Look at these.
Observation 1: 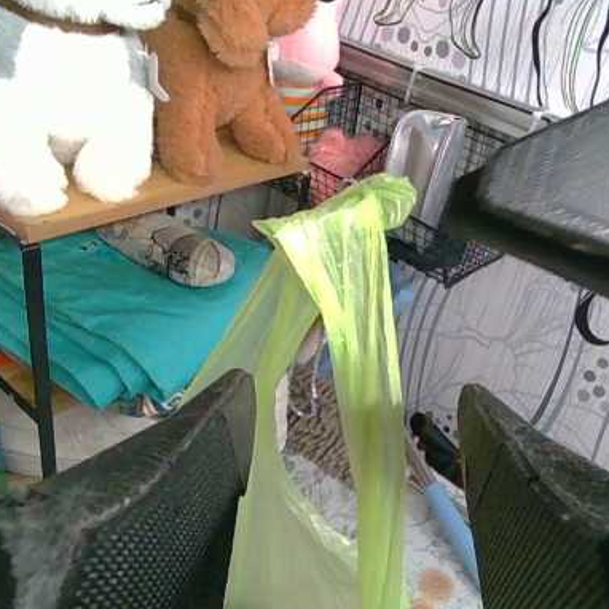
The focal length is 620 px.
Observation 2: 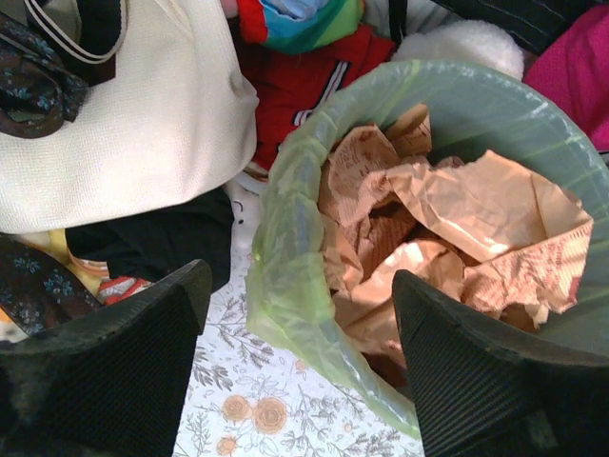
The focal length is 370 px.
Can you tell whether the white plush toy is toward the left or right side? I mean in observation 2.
right
